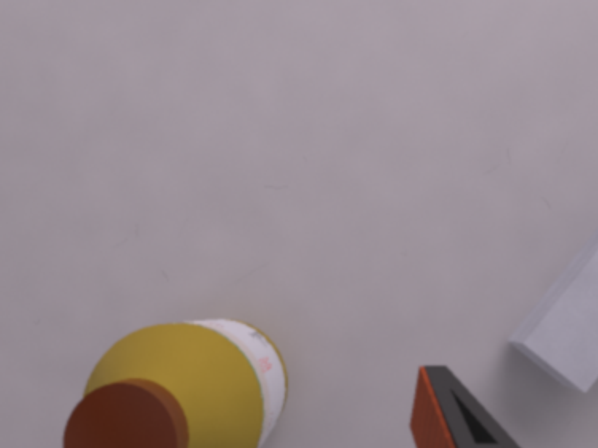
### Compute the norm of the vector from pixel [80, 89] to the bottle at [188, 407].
Around 8.5 inches.

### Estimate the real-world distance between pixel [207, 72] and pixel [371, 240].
Around 4.6 inches.

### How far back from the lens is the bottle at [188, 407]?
Around 7.8 inches.

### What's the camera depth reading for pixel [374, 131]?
Around 13.4 inches.

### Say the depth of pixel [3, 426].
Around 13.2 inches.

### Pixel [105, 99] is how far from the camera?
Around 13.9 inches.

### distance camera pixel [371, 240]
Around 13.2 inches.

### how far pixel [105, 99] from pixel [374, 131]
Around 5.4 inches.

